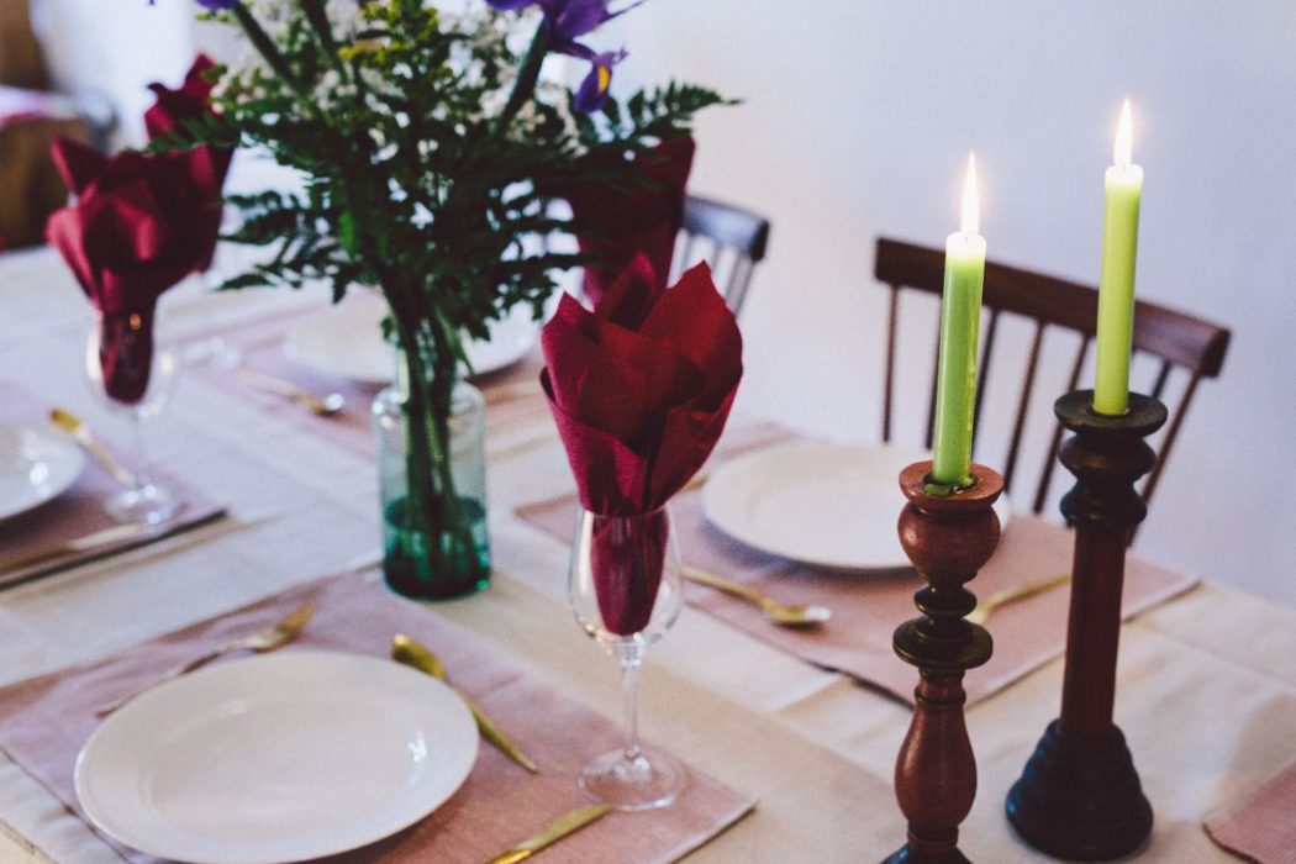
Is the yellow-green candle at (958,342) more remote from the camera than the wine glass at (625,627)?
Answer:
No
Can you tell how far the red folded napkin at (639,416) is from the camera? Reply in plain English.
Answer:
About 4.7 ft from the camera.
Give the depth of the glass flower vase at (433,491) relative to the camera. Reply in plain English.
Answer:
The depth is 5.8 ft.
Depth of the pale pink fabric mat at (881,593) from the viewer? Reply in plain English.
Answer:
I'd say 5.8 ft.
